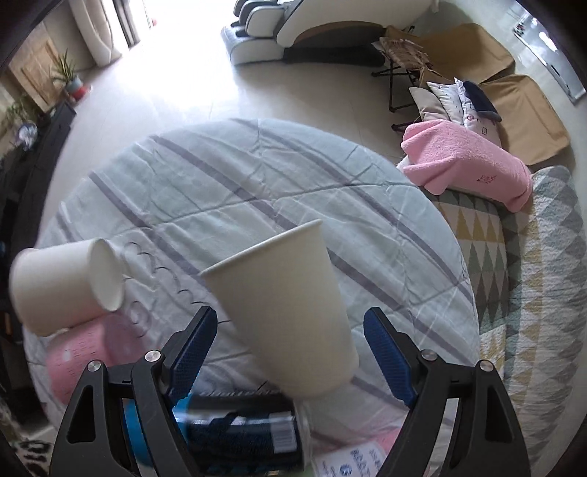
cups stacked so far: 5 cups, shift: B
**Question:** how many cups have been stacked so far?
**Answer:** 5 cups

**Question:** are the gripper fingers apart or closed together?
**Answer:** apart

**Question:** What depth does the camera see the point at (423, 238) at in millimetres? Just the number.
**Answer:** 180

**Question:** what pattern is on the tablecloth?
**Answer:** grey stripes

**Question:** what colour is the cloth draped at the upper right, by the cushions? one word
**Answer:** pink

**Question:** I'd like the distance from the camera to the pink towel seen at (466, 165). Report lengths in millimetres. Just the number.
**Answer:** 445

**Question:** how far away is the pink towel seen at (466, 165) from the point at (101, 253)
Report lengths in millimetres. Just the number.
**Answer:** 737

